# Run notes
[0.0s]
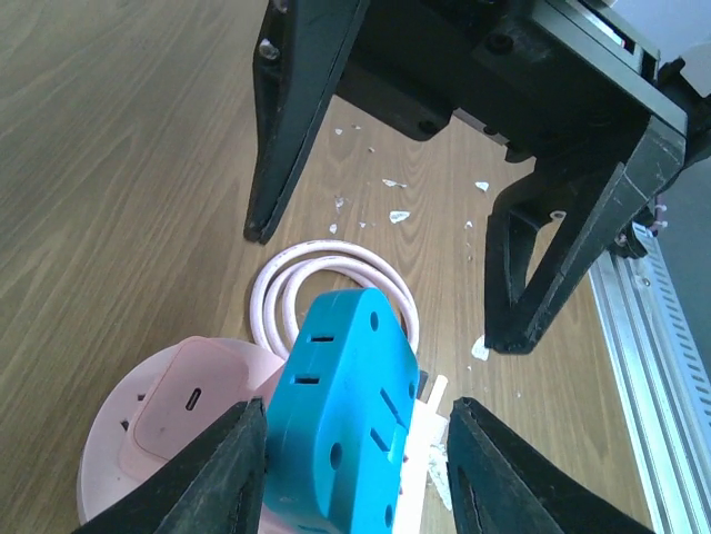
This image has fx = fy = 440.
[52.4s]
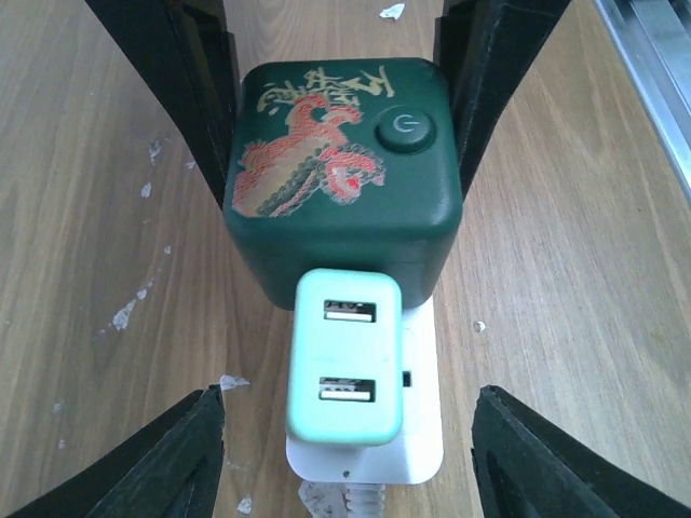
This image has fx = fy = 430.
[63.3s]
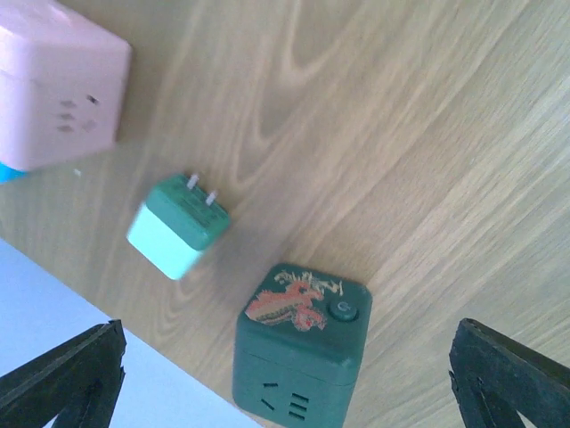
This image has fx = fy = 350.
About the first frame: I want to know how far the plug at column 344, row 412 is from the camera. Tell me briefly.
Approximately 10.4 cm.
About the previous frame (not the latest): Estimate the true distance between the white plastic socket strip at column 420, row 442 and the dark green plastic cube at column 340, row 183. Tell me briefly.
~8.3 cm
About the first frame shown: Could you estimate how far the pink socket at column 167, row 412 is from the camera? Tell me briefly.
Depth: 14.0 cm.
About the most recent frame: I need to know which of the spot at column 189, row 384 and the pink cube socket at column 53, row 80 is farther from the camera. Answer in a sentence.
I'd go with the spot at column 189, row 384.
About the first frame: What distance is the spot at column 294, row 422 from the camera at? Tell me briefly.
About 9.6 cm from the camera.
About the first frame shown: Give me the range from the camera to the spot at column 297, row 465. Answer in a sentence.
The depth is 9.1 cm.
